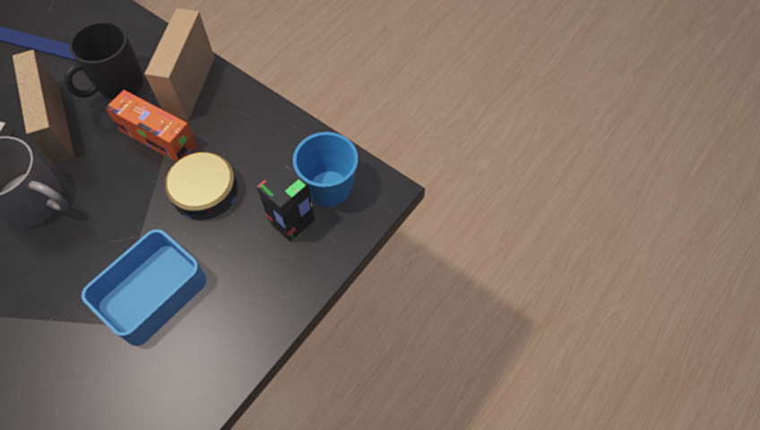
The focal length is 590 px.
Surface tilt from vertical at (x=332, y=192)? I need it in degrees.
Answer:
9 deg
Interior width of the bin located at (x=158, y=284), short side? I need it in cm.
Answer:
7.5 cm
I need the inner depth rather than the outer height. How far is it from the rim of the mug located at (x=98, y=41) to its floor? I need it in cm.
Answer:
7.5 cm
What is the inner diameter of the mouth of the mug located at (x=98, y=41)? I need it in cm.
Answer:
6.8 cm
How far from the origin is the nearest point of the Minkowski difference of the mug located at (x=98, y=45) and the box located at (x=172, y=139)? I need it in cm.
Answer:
2.8 cm
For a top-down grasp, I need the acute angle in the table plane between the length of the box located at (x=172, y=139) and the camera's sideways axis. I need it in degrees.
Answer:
30 deg
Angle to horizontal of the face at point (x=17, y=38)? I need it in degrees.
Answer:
0 deg
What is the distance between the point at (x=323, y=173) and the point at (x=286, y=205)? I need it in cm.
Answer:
12.9 cm
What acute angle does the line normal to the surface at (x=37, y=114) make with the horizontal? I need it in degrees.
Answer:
90 deg
